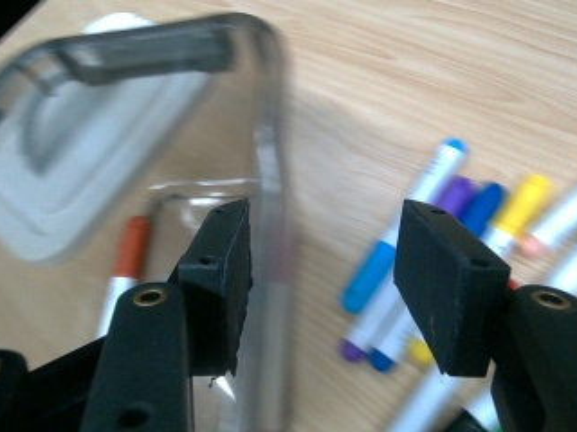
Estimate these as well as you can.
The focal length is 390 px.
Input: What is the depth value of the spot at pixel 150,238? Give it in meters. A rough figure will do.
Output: 0.30 m.
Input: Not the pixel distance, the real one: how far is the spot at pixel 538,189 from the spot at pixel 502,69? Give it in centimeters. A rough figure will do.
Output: 11 cm.
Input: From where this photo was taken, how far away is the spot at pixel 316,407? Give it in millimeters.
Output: 227 mm.
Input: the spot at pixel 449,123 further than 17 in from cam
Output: No.
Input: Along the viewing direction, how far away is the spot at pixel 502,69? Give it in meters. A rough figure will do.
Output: 0.29 m.
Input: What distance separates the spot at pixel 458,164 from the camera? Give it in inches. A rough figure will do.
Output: 10 in.
